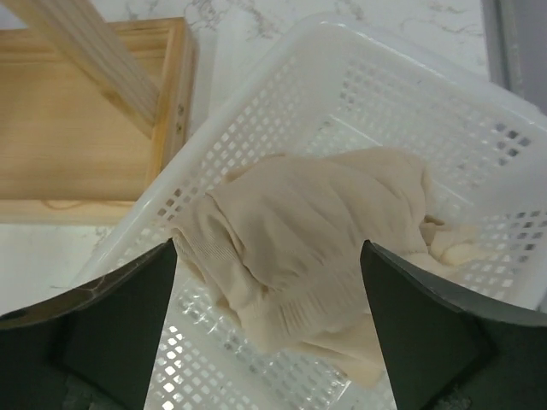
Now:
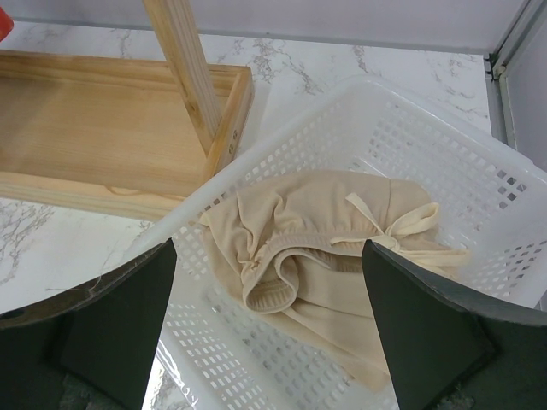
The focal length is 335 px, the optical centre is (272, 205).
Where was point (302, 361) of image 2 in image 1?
[290, 361]
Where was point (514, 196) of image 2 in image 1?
[515, 152]
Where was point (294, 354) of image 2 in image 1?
[281, 355]
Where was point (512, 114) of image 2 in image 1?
[513, 24]
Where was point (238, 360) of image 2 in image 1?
[221, 370]
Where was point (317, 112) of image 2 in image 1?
[267, 76]
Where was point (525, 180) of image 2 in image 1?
[529, 134]
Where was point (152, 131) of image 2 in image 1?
[88, 116]
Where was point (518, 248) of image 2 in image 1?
[523, 213]
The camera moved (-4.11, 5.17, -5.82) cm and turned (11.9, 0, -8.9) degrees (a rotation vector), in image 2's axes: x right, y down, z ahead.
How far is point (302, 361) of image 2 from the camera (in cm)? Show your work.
Match in image 1: (290, 361)
Lens distortion: small
With the camera's turn undone = (290, 361) rotated by (-11.9, 0, 8.9) degrees = (259, 457)
Shift in y = 457 - 361 = 96 px
Pixels from centre = 457 - 205 = 252 px
Depth = (focal length * move down - pixels from centre * move ahead) / shift = (335 * 5.17 - 252 * (-5.82)) / 96 = (1731.95 - (-1466.64)) / 96 = 3198.59 / 96 = 33.3 cm
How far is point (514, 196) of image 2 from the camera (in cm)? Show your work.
Match in image 1: (515, 152)
Lens distortion: small
With the camera's turn undone = (515, 152) rotated by (-11.9, 0, 8.9) degrees = (515, 260)
Shift in y = 260 - 196 = 64 px
Pixels from centre = 260 - 205 = 55 px
Depth = (focal length * move down - pixels from centre * move ahead) / shift = (335 * 5.17 - 55 * (-5.82)) / 64 = (1731.95 - (-320.1)) / 64 = 2052.05 / 64 = 32.1 cm
